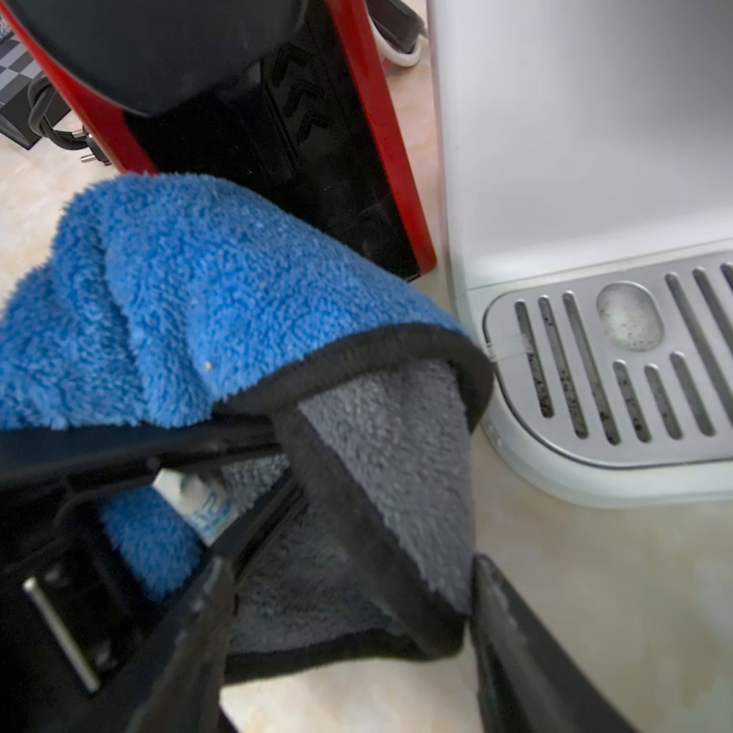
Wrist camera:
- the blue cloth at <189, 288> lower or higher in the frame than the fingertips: higher
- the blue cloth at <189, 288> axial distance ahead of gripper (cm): 2.2
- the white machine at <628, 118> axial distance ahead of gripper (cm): 8.6
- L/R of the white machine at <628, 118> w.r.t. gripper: right
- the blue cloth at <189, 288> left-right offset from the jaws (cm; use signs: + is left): 3.5
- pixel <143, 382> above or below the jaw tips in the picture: above
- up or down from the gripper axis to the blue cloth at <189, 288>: up
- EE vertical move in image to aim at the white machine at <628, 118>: up
